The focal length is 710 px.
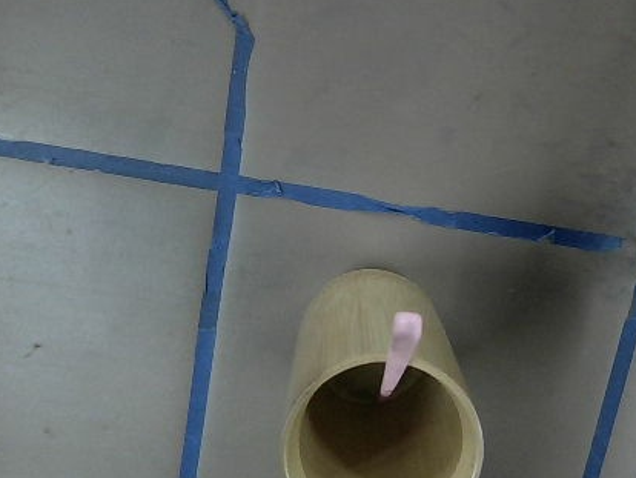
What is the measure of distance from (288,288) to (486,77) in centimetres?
15.7

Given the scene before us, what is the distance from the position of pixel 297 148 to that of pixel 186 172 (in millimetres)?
61

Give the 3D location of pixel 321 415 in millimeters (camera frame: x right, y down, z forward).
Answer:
(2, 90, 365)

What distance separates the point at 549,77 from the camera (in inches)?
14.41

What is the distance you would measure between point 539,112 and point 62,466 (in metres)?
0.340

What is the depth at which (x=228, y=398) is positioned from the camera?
1.362 ft

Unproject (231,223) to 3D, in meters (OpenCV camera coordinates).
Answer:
(-0.047, -0.008, 0.391)

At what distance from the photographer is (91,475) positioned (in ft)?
1.410

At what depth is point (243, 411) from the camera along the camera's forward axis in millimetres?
417

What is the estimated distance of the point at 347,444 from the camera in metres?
0.356

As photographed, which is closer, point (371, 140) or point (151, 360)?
point (371, 140)

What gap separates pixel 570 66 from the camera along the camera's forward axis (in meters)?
0.364

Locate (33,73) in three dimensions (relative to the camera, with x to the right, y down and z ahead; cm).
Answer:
(-14.7, -8.6, 37.8)

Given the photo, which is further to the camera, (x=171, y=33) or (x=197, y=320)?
(x=197, y=320)

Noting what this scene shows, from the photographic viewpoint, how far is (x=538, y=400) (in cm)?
40.7

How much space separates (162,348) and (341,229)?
123 millimetres

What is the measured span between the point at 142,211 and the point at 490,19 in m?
0.211

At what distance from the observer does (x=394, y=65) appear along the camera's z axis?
0.368 m

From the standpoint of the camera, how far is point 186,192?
0.389m

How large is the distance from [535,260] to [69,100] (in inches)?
10.40

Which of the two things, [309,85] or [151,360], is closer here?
[309,85]
